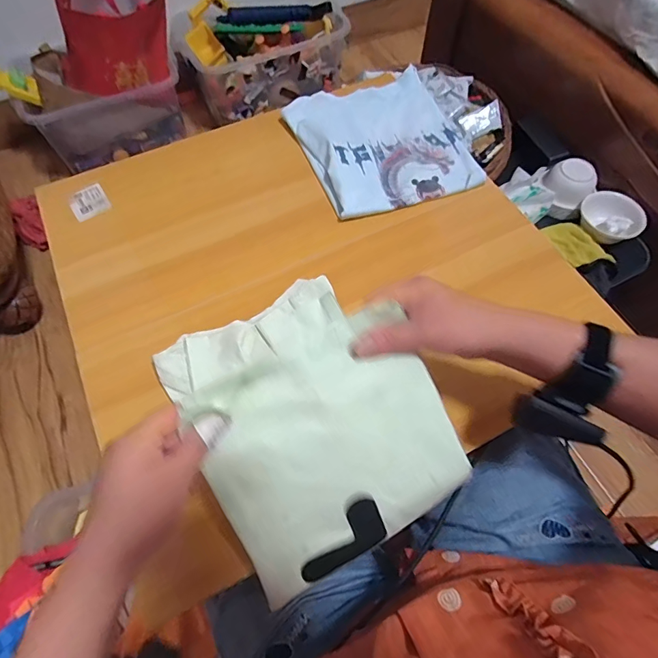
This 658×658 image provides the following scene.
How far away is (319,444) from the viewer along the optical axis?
0.35 meters

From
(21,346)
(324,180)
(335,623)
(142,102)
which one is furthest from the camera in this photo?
(142,102)

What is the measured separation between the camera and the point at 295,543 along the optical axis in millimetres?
366

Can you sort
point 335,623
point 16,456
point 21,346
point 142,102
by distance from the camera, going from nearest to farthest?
point 335,623, point 16,456, point 21,346, point 142,102

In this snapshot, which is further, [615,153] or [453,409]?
[615,153]

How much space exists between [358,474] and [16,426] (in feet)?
3.15

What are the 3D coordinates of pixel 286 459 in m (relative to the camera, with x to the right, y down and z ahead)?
(-0.036, 0.109, 0.355)

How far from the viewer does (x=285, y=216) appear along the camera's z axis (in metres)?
0.64

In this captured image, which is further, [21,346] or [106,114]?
[106,114]

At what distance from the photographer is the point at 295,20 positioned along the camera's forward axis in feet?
4.41

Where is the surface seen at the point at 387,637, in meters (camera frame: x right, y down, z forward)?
(0.044, 0.234, 0.323)

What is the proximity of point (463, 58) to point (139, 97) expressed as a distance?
0.87 metres

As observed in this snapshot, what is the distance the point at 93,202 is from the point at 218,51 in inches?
38.26

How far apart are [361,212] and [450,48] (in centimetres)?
78.2

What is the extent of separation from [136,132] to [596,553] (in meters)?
1.46

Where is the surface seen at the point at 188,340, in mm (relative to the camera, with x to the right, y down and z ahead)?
(-162, 13, 491)

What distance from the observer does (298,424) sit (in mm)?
351

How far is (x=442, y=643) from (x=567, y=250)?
694mm

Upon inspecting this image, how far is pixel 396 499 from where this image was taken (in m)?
0.37

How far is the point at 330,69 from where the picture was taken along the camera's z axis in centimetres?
139.1

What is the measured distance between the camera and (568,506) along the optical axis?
0.45 metres

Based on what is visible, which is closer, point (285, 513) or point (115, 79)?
point (285, 513)

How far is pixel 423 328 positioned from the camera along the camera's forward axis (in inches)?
13.86
